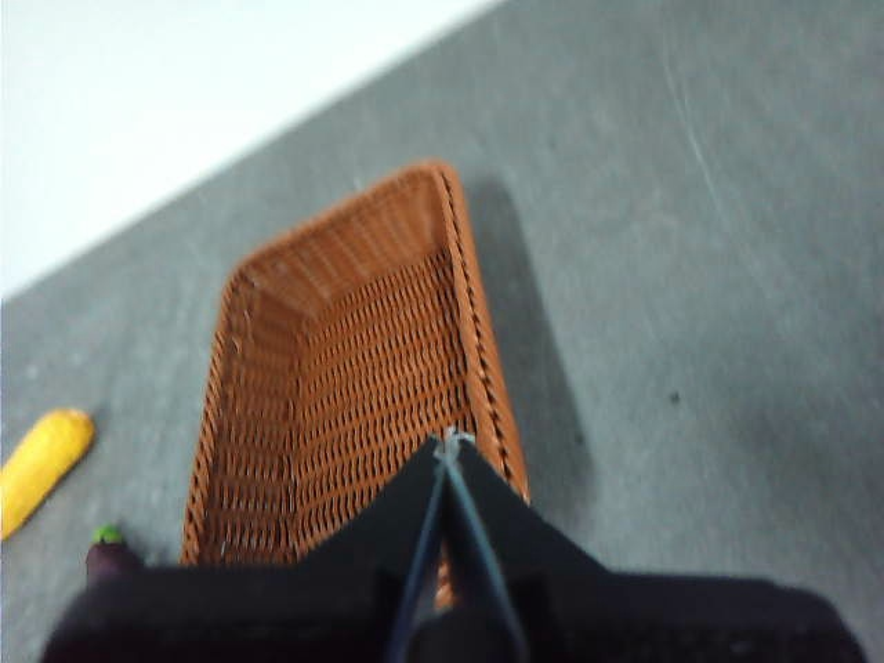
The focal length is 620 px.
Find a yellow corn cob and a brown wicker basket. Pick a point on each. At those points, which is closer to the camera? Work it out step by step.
Yellow corn cob: at (57, 442), depth ~ 51.2 cm
Brown wicker basket: at (354, 348), depth ~ 42.8 cm
Comparison: 42.8 < 51.2
Answer: brown wicker basket
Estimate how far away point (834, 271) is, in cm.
30.9
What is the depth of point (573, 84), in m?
0.489
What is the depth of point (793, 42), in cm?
40.6
